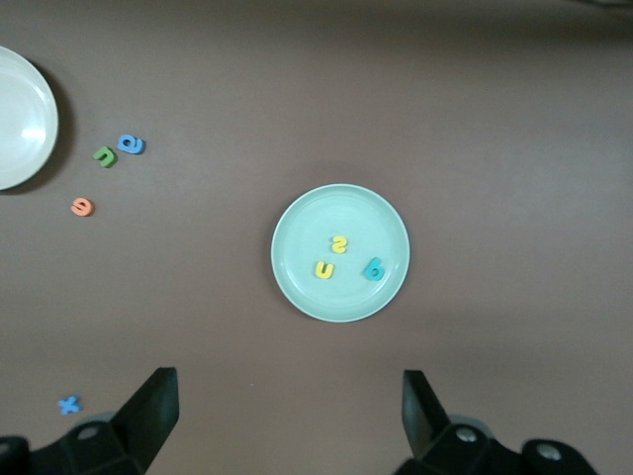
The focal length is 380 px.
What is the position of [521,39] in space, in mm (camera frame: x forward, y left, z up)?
(565, -302, 298)

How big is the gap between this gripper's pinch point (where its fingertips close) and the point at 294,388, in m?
0.451

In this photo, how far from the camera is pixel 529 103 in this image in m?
0.570

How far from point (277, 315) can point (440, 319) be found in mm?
248

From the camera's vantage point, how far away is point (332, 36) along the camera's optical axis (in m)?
0.555

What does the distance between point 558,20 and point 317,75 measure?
369mm

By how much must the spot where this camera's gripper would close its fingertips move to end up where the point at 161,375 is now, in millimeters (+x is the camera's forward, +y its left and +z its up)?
(-25, 47, 10)

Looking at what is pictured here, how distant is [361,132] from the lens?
0.564 meters

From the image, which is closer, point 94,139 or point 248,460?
point 94,139

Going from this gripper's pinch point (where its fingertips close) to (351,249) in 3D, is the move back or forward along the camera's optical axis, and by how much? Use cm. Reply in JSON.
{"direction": "forward", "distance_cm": 40.4}

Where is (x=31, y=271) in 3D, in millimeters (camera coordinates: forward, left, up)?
(558, 424, -48)

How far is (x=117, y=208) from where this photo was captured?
1.828ft

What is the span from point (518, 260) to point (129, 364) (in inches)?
24.10

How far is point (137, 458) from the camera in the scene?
116mm

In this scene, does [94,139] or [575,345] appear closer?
[94,139]

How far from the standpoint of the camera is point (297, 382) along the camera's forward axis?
1.907 ft

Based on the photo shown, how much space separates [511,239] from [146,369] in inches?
23.11

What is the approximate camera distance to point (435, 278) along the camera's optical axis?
22.82 inches

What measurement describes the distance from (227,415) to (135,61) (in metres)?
0.540

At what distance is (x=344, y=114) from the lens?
561mm

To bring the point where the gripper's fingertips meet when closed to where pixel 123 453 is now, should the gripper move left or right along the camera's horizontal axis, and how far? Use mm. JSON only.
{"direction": "left", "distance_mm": 42}

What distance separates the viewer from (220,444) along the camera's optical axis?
58.3 cm

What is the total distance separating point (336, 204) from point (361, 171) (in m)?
0.062

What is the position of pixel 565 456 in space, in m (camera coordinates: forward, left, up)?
(0.093, -0.060, -0.053)
